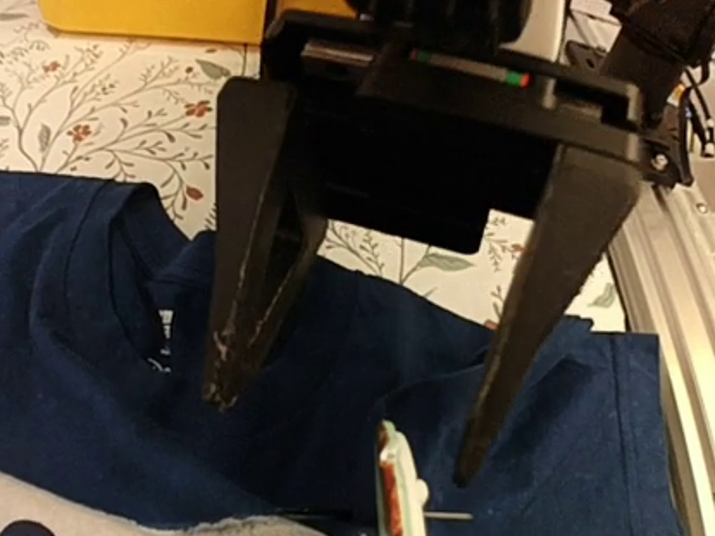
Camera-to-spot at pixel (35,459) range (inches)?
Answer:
~8 inches
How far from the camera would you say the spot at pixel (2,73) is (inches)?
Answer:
~14 inches
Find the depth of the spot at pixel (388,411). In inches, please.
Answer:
~9 inches
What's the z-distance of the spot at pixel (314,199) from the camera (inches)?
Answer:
~7 inches
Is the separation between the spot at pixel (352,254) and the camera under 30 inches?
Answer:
yes
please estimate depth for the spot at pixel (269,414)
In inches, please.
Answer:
~9 inches
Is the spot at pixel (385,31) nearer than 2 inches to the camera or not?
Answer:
no
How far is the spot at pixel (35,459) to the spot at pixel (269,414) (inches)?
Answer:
~4 inches
